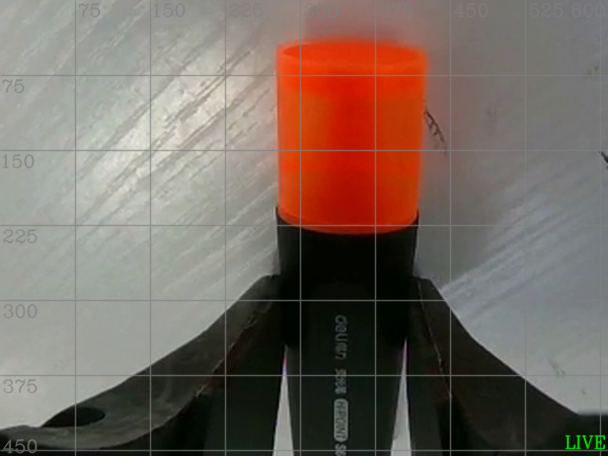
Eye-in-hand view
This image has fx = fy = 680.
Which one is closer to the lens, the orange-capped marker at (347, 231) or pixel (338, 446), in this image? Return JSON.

{"answer": "orange-capped marker at (347, 231)"}

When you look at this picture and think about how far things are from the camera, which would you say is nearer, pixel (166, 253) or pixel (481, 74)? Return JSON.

{"answer": "pixel (481, 74)"}

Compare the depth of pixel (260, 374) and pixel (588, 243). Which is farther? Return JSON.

{"answer": "pixel (588, 243)"}

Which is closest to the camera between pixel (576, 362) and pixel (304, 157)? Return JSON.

{"answer": "pixel (304, 157)"}

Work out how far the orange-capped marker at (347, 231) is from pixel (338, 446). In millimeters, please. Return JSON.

{"answer_mm": 53}

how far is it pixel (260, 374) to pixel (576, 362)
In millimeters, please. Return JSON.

{"answer_mm": 83}

